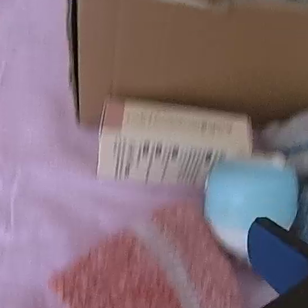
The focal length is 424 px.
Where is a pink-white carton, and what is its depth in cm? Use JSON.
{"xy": [172, 145], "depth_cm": 21.3}
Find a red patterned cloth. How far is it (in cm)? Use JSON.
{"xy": [145, 279], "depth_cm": 17.4}
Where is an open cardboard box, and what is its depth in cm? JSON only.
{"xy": [257, 58], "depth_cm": 20.1}
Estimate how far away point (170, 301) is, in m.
0.170
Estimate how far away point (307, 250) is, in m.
0.102
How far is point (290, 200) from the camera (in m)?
0.177
